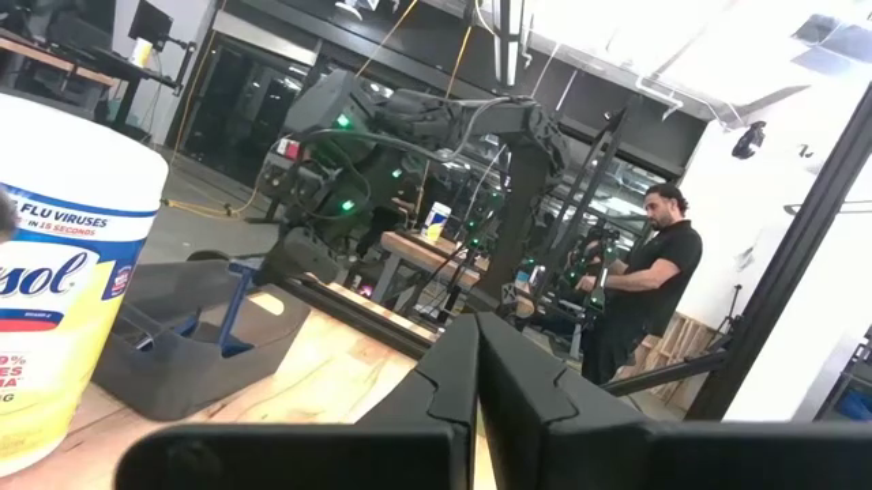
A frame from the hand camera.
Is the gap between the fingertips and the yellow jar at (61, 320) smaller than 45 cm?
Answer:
yep
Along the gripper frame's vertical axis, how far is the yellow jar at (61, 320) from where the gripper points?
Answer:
down 6.4 cm
